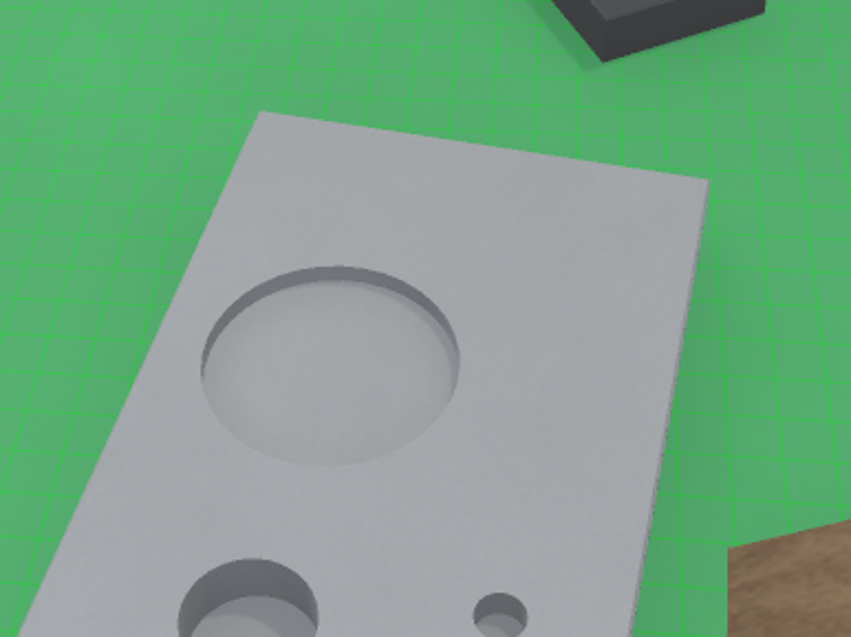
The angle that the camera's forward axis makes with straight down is 41°.
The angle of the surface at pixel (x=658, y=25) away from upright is 0°.
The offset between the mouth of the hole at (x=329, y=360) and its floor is 0.3 cm.
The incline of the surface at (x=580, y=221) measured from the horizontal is 0°.
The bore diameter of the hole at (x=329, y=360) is 4.0 cm.
